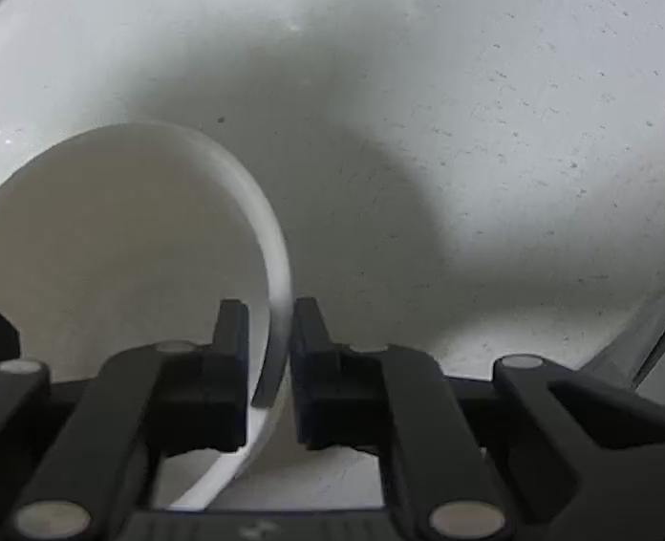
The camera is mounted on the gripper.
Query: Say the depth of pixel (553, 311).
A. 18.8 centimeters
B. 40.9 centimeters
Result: A.
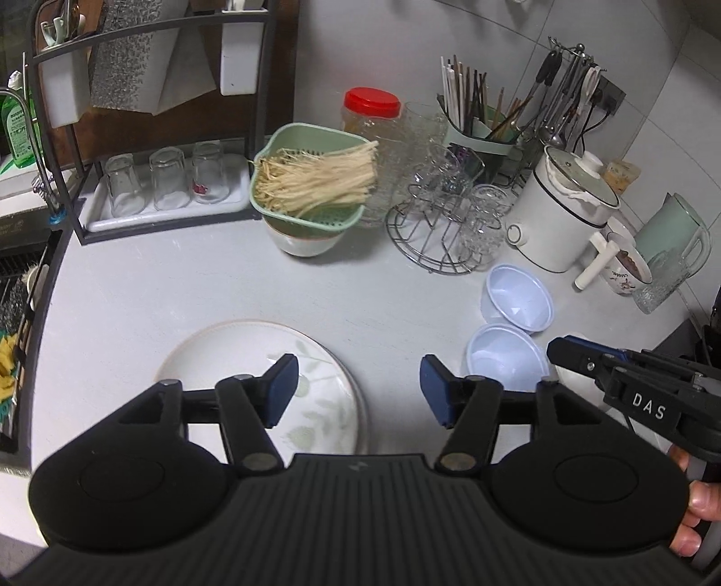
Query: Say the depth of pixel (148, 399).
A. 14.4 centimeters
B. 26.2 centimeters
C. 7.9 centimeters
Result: C.
